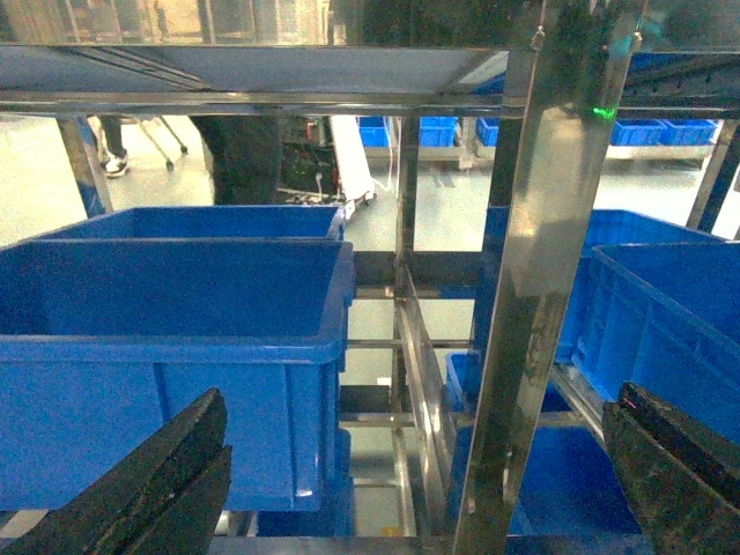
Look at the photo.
(1) How far is the blue box at (664, 317) displaced sideways from the gripper fingers? Tell me briefly.
Solution: Should be 26 centimetres right.
(2) What is the depth gap between the gripper fingertips and the blue box at (664, 317), along the approach direction only? Tell me briefly.
Solution: The blue box at (664, 317): 29 centimetres.
